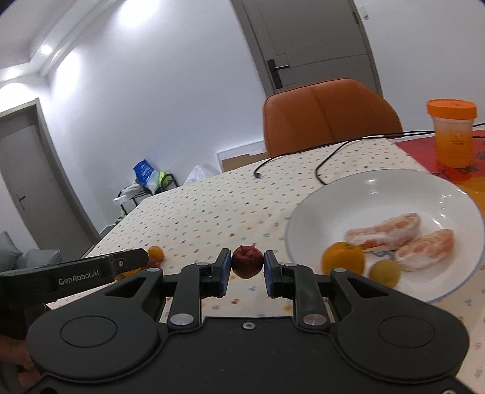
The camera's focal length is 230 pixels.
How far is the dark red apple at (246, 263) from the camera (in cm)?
13.1
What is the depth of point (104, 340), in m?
0.04
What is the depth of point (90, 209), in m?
2.32
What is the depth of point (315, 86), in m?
0.66
